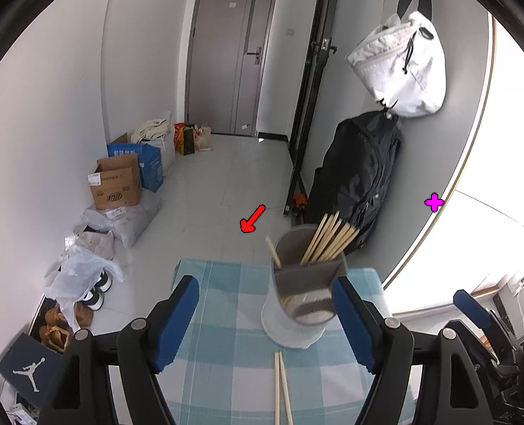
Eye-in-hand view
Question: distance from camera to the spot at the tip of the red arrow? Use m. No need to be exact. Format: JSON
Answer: {"value_m": 1.16}

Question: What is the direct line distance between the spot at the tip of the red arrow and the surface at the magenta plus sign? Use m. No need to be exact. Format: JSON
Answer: {"value_m": 0.93}

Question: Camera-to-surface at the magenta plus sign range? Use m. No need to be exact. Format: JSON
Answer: {"value_m": 0.36}

